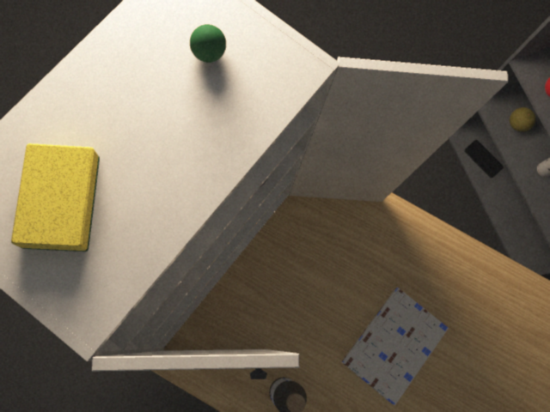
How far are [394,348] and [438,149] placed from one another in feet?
4.029

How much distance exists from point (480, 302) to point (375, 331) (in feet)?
0.830

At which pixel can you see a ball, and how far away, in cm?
(208, 43), 61.1 cm

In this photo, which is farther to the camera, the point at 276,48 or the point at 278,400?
the point at 278,400

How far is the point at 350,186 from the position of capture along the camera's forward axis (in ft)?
3.737

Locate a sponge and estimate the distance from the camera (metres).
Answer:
(56, 197), 0.565 metres

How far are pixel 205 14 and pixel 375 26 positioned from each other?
1.792 metres

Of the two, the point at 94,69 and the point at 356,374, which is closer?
the point at 94,69

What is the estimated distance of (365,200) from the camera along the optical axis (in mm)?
1237

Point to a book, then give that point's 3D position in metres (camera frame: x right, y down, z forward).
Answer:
(394, 345), at (0.253, 0.295, 1.152)

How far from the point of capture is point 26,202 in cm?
56.2

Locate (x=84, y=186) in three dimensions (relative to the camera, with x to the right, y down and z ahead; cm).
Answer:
(-19.9, -2.0, 57.1)

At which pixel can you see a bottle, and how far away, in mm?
[288,395], 936 mm

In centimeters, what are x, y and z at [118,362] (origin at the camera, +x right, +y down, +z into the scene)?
(-16.0, 16.0, 55.8)

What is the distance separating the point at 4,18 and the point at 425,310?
198.3 cm

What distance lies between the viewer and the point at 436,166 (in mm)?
2166

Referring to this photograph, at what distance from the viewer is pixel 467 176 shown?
7.103ft

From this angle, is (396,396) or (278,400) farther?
(396,396)

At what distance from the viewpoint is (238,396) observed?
44.01 inches

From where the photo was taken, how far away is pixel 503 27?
2.347m

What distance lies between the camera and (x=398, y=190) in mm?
2128
